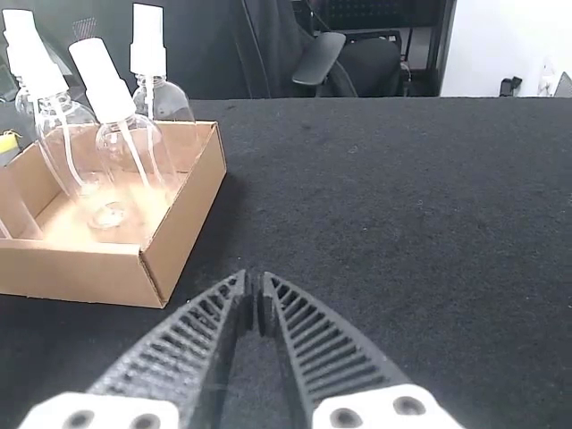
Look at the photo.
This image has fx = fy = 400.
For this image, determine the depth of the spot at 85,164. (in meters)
0.30 m
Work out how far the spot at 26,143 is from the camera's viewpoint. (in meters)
0.44 m
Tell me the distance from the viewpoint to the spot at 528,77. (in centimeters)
139 cm
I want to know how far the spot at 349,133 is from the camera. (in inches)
14 in
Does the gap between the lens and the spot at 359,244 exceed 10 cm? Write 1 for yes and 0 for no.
1
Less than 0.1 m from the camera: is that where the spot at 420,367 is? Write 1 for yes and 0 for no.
0
